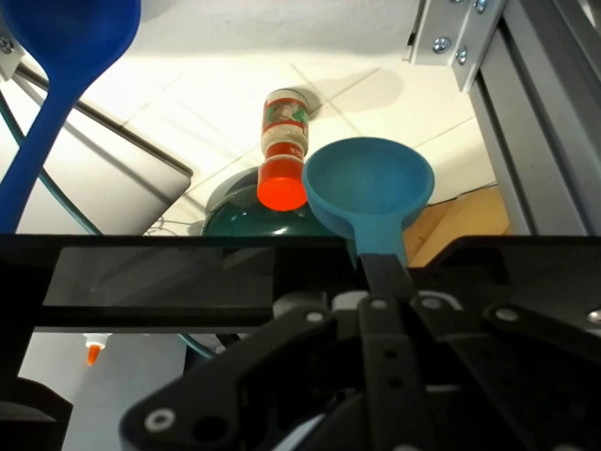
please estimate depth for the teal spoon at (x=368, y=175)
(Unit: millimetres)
About 227 millimetres
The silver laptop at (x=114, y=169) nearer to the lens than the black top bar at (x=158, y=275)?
No
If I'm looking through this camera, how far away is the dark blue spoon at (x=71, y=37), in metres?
About 0.298 metres
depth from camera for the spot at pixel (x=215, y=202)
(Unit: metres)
About 0.576 metres
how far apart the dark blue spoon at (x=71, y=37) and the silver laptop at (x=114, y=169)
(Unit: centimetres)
About 22.9 centimetres
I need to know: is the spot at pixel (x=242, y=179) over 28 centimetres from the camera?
Yes
